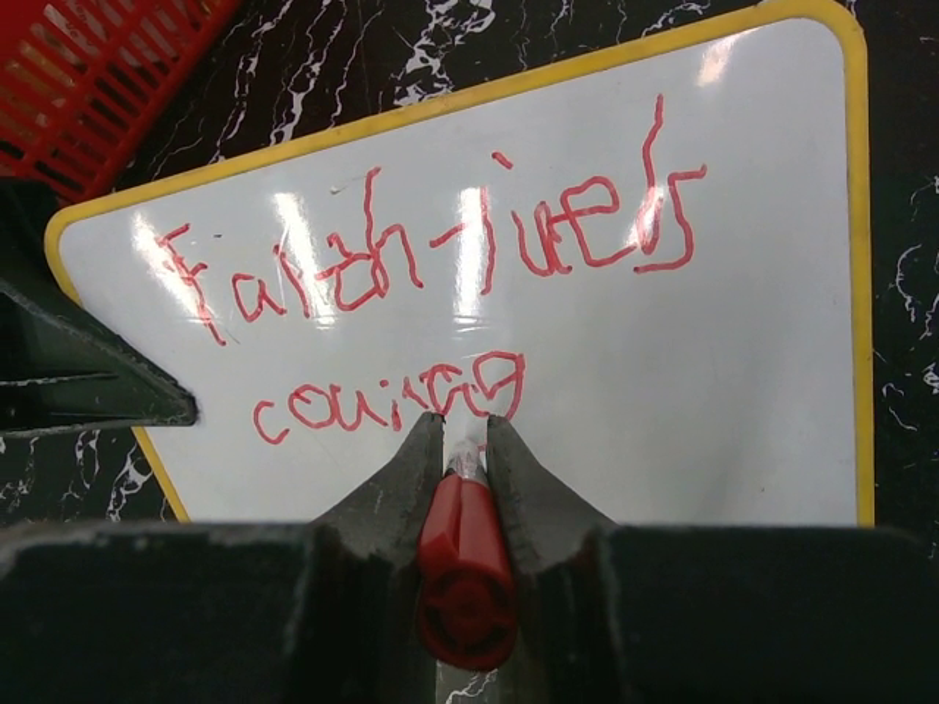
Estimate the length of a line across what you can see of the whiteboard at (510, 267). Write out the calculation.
True size ~ 30.7 cm
Edges: (58, 276), (868, 261)
Size in pixels = sqrt((868 - 58)**2 + (276 - 261)**2) = 810 px
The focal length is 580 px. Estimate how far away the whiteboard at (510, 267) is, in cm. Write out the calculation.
Distance = focal length * true size / size in pixels = 580 * 30.7 / 810 = 22.0 cm
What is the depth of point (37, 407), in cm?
24.4
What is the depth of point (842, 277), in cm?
18.9
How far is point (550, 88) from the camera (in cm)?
18.5
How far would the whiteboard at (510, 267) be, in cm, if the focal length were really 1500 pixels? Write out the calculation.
Distance = focal length * true size / size in pixels = 1500 * 30.7 / 810 = 56.9 cm
